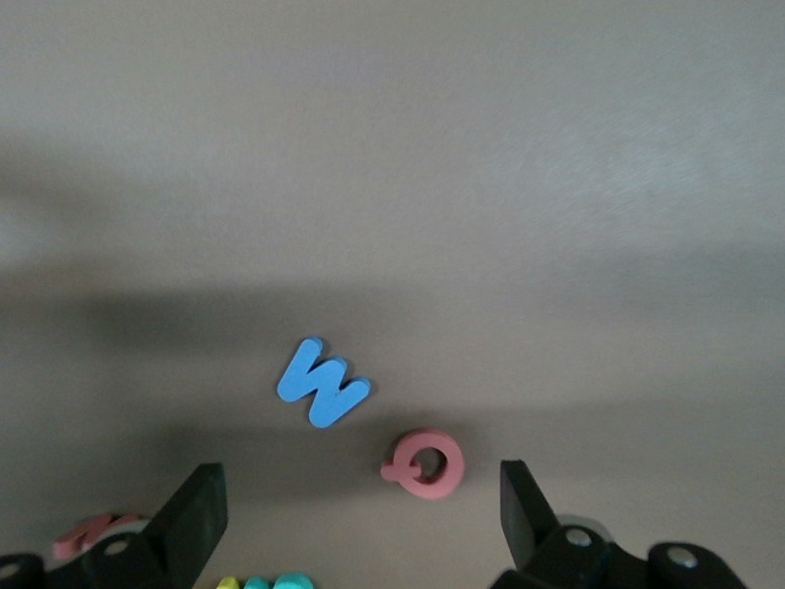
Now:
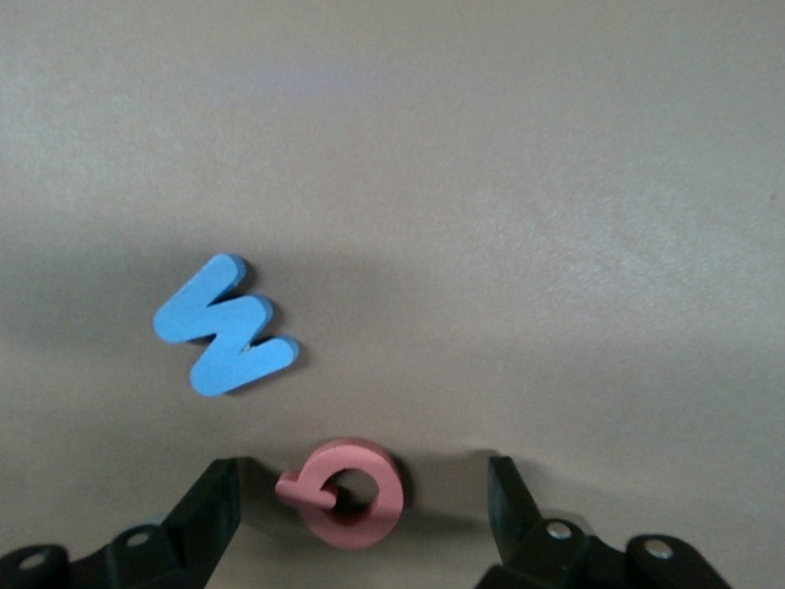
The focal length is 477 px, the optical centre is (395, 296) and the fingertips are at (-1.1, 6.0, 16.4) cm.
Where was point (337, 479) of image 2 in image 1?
[418, 456]
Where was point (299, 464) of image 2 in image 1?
[391, 453]
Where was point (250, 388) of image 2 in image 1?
[347, 415]
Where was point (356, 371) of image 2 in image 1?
[409, 386]
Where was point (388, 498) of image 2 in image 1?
[454, 463]
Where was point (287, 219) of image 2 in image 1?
[338, 304]
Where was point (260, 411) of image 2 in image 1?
[357, 427]
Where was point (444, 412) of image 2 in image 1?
[475, 397]
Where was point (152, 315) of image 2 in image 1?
[275, 388]
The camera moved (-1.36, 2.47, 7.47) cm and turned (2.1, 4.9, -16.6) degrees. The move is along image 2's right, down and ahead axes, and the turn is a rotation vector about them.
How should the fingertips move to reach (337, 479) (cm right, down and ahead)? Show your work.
In image 1: (418, 456)
Lens distortion: small
Without the rotation = (418, 456) rotated by (-2.1, -4.9, 16.6) degrees = (328, 470)
Disparity in x = 328 - 337 = -9 px, too small to triangulate
Depth ~ 15.0 cm
Right of the camera = (x - centre x) * depth / focal length = (337 - 395) * 15.0 / 477 = -1.8 cm
Down from the camera = (y - centre y) * depth / focal length = (479 - 296) * 15.0 / 477 = 5.8 cm
From the fingertips = (right, down, depth) - fingertips = (-1.8, 5.8, 15.0) - (-1.1, 6.0, 16.4) = (-0.7, -0.2, -1.4) cm
Between the fingers? yes
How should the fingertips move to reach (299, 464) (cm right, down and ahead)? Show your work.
In image 1: (391, 453)
Lens distortion: small
Without the rotation = (391, 453) rotated by (-2.1, -4.9, 16.6) degrees = (302, 460)
Disparity in y = 460 - 464 = -4 px, too small to triangulate
Depth ~ 15.0 cm
Right of the camera = (x - centre x) * depth / focal length = (299 - 395) * 15.0 / 477 = -3.0 cm
Down from the camera = (y - centre y) * depth / focal length = (464 - 296) * 15.0 / 477 = 5.3 cm
From the fingertips = (right, down, depth) - fingertips = (-3.0, 5.3, 15.0) - (-1.1, 6.0, 16.4) = (-1.9, -0.7, -1.4) cm
Between the fingers? yes
